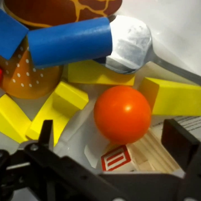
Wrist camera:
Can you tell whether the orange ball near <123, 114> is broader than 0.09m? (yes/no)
No.
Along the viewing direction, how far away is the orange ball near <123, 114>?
0.161m.
